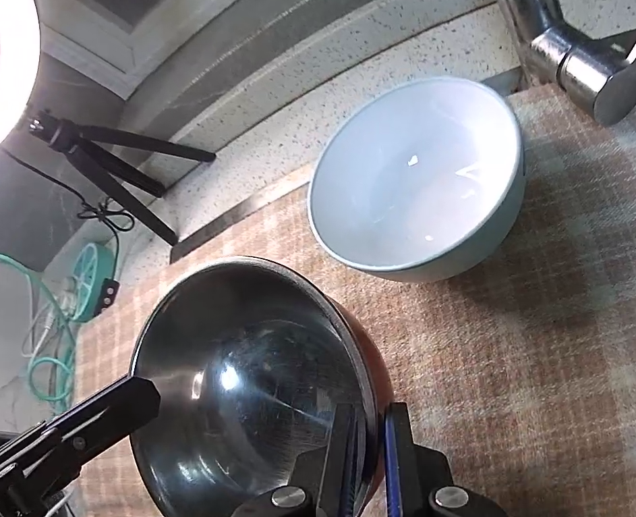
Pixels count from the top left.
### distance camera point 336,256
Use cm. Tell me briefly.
18.7 cm, roughly.

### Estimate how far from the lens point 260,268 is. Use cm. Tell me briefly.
Approximately 14.2 cm.

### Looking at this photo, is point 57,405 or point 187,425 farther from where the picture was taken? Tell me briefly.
Probably point 57,405.

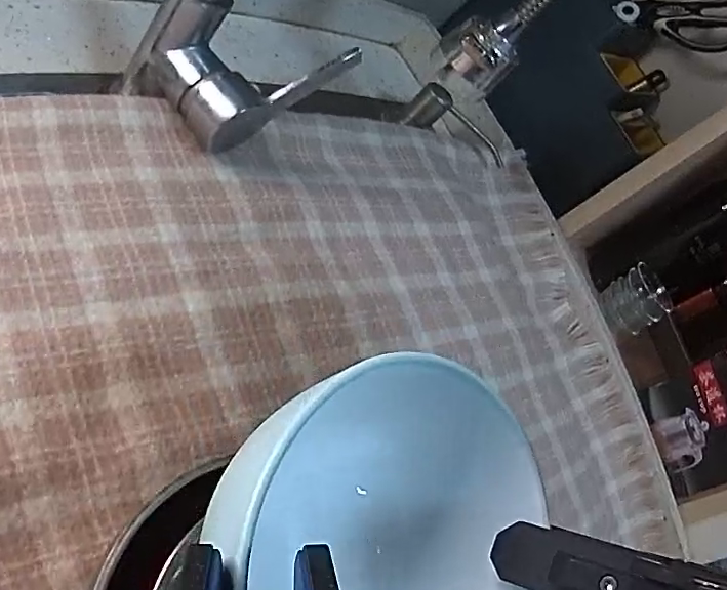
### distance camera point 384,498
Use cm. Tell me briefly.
16.7 cm, roughly.

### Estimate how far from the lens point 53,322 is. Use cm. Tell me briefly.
Approximately 24.2 cm.

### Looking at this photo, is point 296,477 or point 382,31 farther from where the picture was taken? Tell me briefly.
Probably point 382,31.

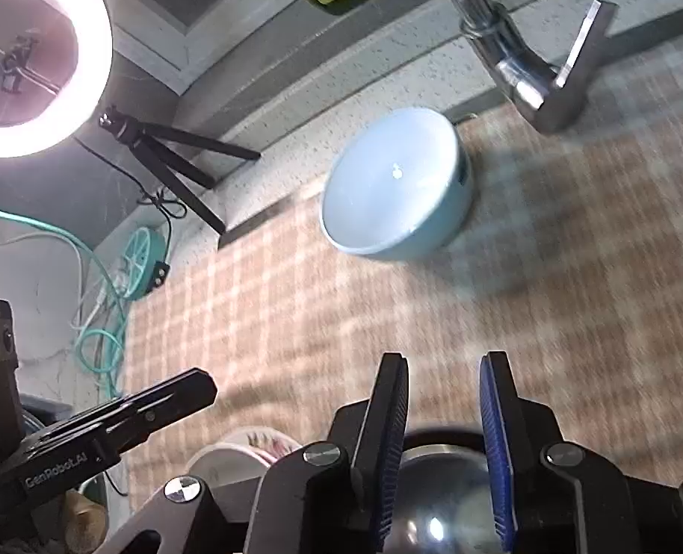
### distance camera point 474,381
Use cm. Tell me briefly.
27.2 cm, roughly.

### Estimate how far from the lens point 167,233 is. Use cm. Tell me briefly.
Approximately 68.8 cm.

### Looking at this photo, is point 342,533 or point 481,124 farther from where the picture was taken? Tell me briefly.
Probably point 481,124.

